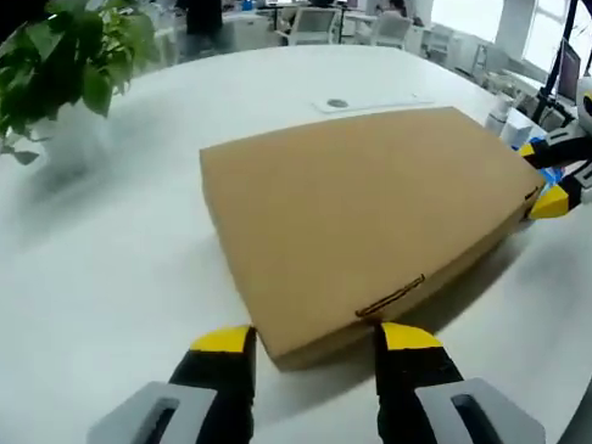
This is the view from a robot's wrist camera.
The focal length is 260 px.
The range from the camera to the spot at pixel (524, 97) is 51.9 inches.
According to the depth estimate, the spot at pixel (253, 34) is 89.7 inches from the camera.
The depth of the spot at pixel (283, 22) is 77.2 inches.
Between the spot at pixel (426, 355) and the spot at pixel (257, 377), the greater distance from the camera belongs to the spot at pixel (257, 377).
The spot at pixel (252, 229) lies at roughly 5.0 inches from the camera.
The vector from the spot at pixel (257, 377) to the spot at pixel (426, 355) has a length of 5.1 inches.
